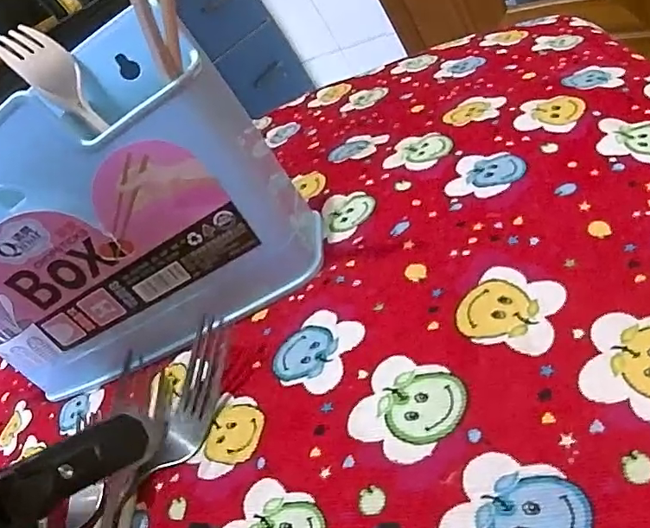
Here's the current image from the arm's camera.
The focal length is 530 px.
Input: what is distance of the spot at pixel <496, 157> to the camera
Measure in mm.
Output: 246
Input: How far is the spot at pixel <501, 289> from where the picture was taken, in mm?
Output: 178
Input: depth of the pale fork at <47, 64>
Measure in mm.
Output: 216
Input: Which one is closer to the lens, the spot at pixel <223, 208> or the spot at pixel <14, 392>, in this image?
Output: spot at pixel <223, 208>
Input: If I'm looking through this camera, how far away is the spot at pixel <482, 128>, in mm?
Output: 273
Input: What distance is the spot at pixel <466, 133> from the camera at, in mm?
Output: 277
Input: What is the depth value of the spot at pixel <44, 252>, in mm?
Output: 212
